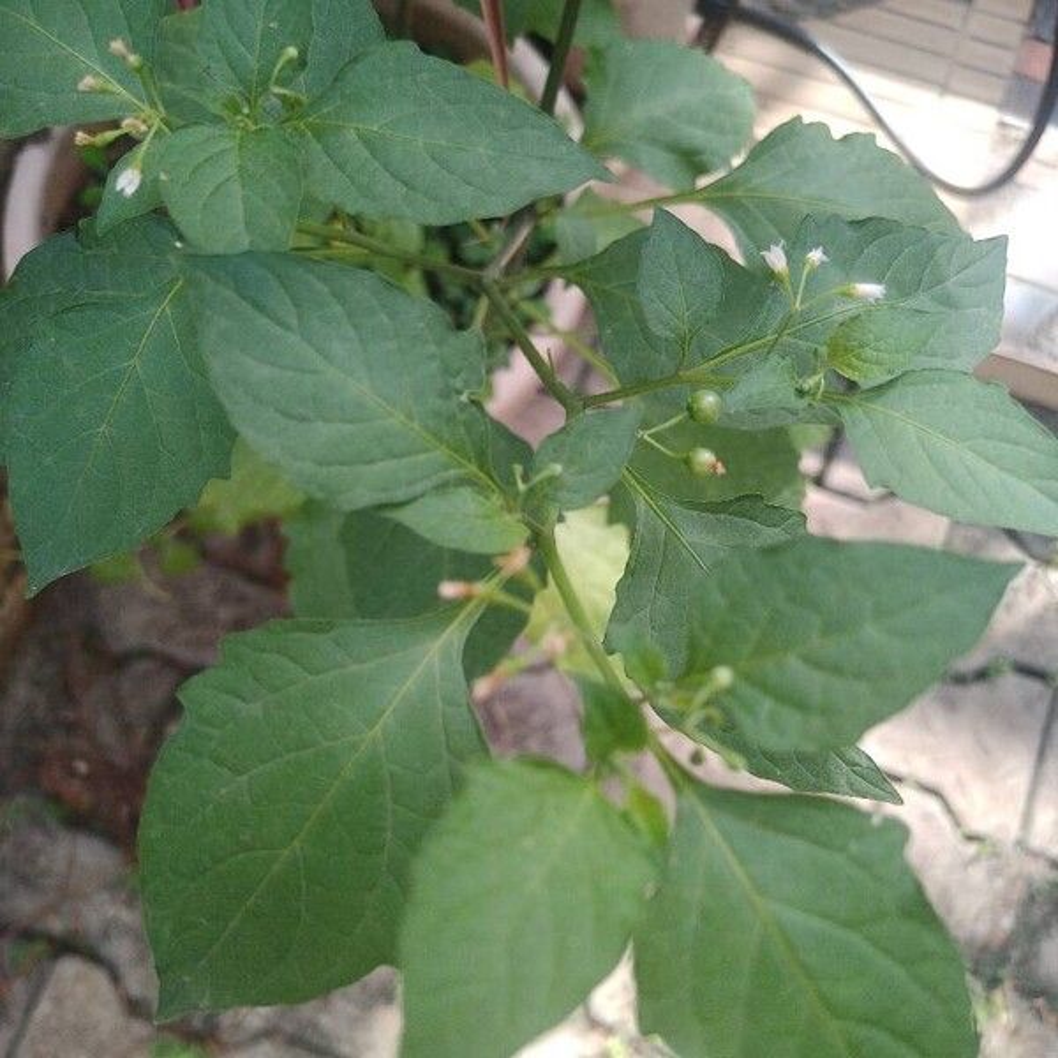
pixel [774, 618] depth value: 26.1 centimetres
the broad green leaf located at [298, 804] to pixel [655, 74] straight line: 17.6 centimetres
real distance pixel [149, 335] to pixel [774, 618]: 12.3 centimetres
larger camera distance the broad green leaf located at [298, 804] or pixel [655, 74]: Pixel [655, 74]
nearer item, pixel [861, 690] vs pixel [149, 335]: Pixel [861, 690]
